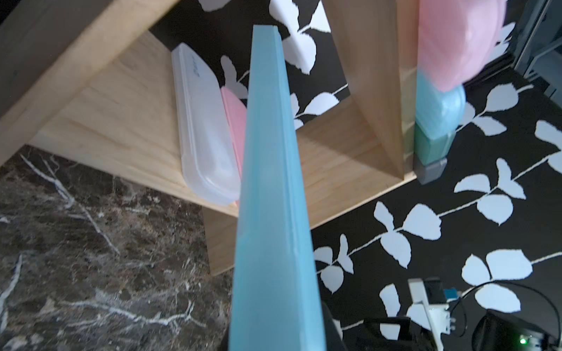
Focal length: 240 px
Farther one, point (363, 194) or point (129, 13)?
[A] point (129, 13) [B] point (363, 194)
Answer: [B]
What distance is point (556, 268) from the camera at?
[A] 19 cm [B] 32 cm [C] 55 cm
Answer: [C]
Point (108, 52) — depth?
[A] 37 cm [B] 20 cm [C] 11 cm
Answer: [C]
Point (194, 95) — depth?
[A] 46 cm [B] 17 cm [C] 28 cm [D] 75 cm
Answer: [C]
